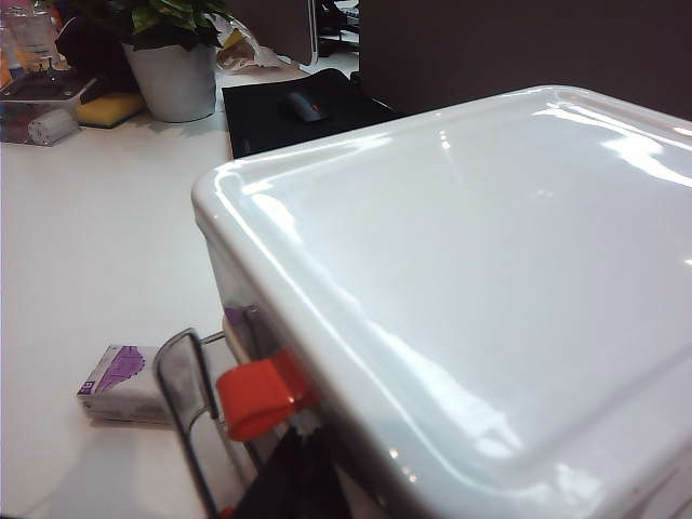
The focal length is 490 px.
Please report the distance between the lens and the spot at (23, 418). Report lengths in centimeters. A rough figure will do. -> 38
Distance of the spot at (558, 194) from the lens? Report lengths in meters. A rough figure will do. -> 0.14
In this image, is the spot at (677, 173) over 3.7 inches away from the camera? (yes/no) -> Yes.
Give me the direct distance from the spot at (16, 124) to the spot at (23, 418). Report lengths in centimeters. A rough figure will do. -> 63
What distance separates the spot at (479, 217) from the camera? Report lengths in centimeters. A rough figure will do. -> 13
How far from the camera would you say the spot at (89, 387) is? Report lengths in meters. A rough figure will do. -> 0.36
